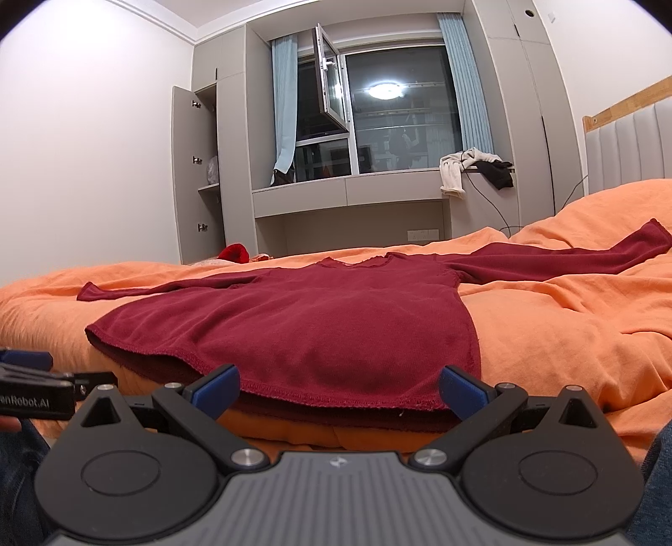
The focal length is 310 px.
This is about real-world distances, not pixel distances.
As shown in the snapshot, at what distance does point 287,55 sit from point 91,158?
1868mm

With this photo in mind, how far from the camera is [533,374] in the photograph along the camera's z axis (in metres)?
0.170

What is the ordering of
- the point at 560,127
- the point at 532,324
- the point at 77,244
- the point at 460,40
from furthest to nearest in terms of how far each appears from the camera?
the point at 460,40 → the point at 560,127 → the point at 77,244 → the point at 532,324

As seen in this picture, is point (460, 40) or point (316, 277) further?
point (460, 40)

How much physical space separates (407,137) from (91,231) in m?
2.525

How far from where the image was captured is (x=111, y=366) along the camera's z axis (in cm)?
24.3

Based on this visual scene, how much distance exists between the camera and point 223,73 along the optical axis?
1.872 meters

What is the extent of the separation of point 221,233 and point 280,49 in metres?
1.776

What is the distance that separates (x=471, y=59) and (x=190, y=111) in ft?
7.573

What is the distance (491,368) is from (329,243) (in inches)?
93.12

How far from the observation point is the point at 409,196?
1.848m

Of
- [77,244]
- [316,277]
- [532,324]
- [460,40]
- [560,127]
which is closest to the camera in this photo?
[532,324]

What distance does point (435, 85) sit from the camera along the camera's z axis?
7.563ft

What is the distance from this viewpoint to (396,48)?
2213 mm

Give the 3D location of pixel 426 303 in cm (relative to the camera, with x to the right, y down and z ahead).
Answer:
(7.4, 0.9, 25.7)

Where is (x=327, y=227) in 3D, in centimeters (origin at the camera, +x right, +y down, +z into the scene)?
(-9.4, -53.2, 246.9)

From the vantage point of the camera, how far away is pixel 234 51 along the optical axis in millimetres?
1815

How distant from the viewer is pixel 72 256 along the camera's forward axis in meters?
1.183

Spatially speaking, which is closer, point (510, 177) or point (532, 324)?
point (532, 324)

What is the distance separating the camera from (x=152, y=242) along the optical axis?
5.741ft

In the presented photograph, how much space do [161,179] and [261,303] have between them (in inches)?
79.96

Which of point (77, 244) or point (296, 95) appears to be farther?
point (296, 95)

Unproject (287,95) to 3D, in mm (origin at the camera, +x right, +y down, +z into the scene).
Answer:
(-436, -1642, 2188)
